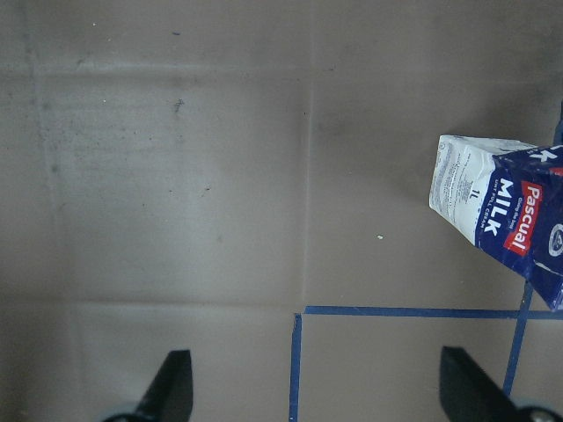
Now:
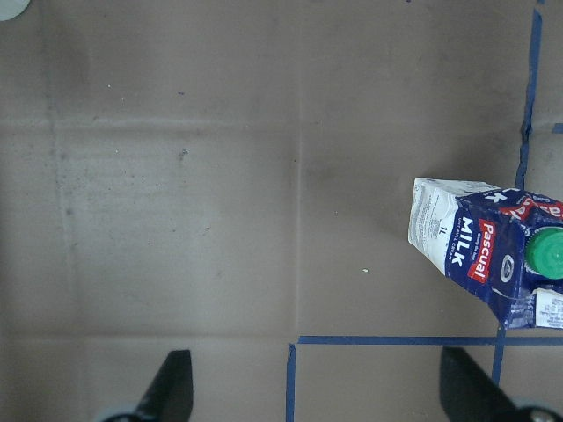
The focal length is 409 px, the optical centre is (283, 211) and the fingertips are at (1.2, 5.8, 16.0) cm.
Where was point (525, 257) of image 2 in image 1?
out of view
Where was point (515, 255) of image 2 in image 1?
out of view
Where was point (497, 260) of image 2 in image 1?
[543, 230]
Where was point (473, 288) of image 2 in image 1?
[510, 261]
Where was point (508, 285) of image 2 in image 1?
[557, 259]
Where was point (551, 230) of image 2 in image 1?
out of view
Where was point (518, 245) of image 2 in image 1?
out of view
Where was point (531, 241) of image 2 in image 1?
out of view
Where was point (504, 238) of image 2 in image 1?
[555, 204]
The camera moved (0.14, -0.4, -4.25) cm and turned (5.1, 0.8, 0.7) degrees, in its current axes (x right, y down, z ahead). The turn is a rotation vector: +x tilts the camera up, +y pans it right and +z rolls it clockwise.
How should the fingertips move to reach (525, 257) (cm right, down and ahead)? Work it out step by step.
Same point in image 1: out of view, so can't triangulate
Depth ≈ 25.8 cm
Right of the camera = (x − centre x) × depth / focal length = (525 − 283) × 25.8 / 409 = 15.3 cm
Down from the camera = (y − centre y) × depth / focal length = (257 − 211) × 25.8 / 409 = 2.9 cm
Offset = (right, down, depth) − fingertips = (15.3, 2.9, 25.8) − (1.2, 5.8, 16.0) = (14.1, -2.9, 9.8) cm
Between the fingers? no
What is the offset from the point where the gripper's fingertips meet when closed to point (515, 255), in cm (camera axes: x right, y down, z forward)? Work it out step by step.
Same point in image 1: out of view, so can't triangulate
Depth ≈ 25.6 cm
Right of the camera = (x − centre x) × depth / focal length = (515 − 283) × 25.6 / 409 = 14.5 cm
Down from the camera = (y − centre y) × depth / focal length = (255 − 211) × 25.6 / 409 = 2.8 cm
Offset = (right, down, depth) − fingertips = (14.5, 2.8, 25.6) − (1.2, 5.8, 16.0) = (13.3, -3.0, 9.6) cm
Between the fingers? no
